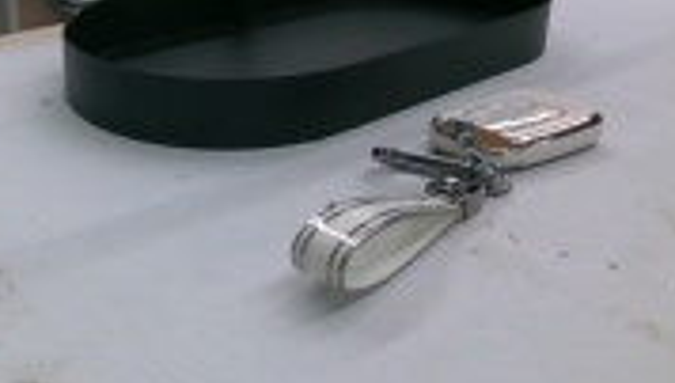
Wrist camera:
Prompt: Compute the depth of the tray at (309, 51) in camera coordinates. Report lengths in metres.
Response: 0.452 metres

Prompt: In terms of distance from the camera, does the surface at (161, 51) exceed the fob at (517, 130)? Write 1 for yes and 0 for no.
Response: 1

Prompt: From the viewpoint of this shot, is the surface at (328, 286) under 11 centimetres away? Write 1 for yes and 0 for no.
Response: 0

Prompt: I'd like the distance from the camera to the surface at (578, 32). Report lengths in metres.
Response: 0.521 metres

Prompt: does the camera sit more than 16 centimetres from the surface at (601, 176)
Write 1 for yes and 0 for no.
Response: 1

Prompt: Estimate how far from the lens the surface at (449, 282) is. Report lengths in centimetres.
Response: 25.7 centimetres

